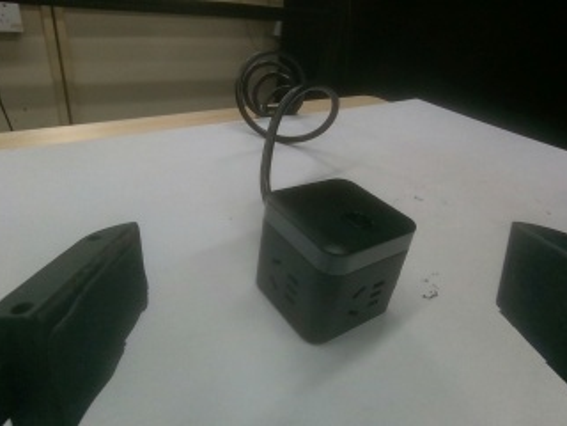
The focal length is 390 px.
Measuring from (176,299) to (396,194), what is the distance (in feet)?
0.723

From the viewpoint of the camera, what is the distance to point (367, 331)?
0.666 feet

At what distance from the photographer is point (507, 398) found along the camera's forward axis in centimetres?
17.9

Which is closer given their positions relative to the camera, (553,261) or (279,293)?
(553,261)

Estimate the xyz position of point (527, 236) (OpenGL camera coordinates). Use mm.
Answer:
(55, -5, -87)

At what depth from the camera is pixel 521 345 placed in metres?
0.209

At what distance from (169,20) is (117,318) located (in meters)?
1.535

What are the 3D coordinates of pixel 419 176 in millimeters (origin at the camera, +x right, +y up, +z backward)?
(135, 36, -385)

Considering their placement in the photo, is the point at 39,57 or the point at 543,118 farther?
the point at 39,57

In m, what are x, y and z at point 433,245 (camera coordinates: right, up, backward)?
(0.109, -0.024, -0.281)

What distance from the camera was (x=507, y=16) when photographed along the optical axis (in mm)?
726

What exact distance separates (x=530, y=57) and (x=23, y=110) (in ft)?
4.627

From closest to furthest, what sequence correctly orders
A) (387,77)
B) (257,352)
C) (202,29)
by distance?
(257,352)
(387,77)
(202,29)

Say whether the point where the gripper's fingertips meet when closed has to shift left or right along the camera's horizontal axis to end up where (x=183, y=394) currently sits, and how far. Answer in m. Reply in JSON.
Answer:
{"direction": "left", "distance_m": 0.051}

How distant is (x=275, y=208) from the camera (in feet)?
0.617

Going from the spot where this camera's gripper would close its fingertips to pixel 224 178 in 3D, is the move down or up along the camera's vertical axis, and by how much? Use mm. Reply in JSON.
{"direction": "up", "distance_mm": 37}

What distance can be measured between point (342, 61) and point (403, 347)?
117.9cm

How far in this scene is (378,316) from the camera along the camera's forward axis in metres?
0.213

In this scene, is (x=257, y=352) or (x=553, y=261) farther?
(x=257, y=352)

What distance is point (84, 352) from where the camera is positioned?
6.3 cm

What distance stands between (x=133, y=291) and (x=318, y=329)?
124mm

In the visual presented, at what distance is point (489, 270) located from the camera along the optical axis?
0.868 ft

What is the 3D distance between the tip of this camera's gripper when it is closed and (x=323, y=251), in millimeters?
52

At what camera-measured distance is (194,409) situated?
15.5cm

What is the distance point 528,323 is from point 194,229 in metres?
0.209

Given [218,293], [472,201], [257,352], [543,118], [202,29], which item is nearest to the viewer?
[257,352]

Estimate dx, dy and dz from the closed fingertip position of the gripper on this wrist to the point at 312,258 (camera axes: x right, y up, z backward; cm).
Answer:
(0.4, -1.2, -5.7)
